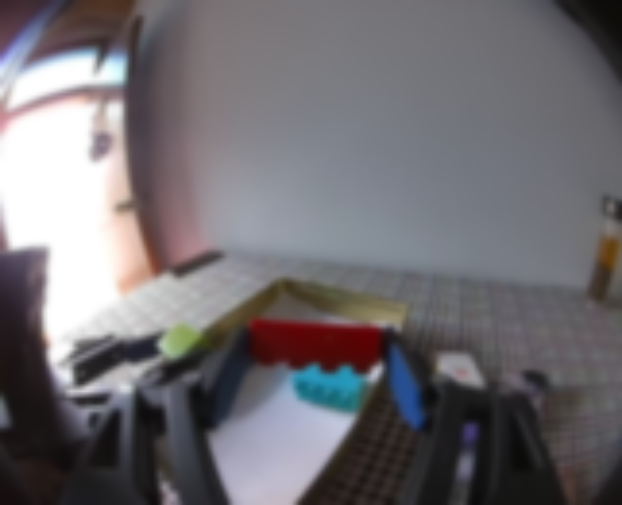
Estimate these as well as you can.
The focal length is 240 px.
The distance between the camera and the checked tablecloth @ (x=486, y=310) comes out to 11.7 inches.
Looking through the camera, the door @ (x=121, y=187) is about 27.1 inches away.
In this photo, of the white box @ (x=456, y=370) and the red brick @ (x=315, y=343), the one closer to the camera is the red brick.
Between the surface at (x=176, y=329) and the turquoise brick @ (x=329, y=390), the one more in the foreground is the surface at (x=176, y=329).
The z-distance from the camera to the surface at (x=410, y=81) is 12.0 inches.
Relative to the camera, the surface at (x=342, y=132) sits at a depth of 16.0 inches.
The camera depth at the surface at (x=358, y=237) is 19.1 inches.
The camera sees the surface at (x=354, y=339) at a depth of 3.9 inches.
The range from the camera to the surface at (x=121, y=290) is 43.4 inches.
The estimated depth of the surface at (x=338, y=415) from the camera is 7.4 inches.
